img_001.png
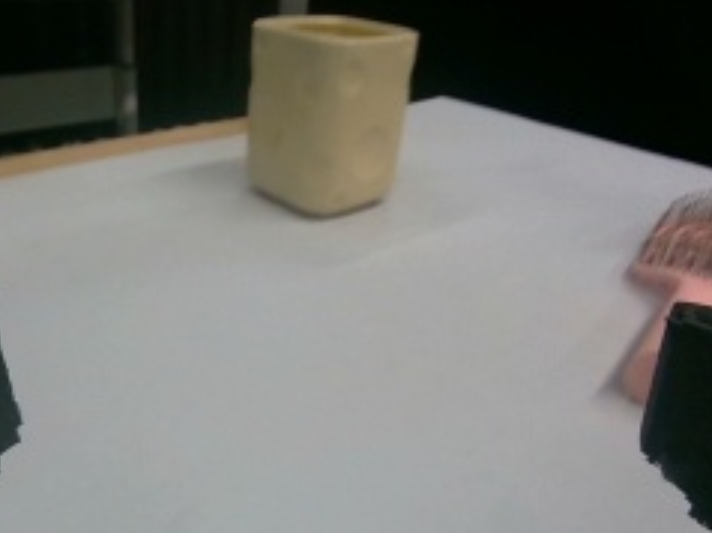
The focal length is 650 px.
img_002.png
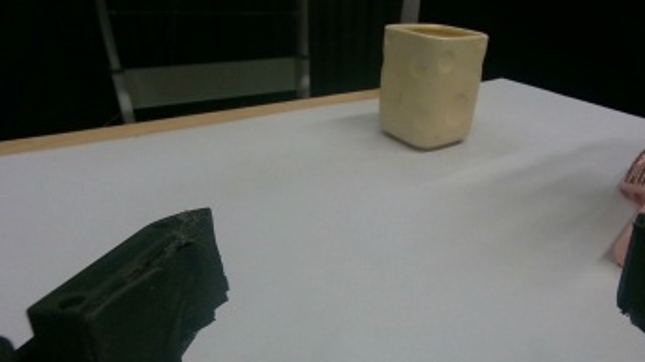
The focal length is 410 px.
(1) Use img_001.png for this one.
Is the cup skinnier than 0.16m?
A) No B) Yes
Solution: B
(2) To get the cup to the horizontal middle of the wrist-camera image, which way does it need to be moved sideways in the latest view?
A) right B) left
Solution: B
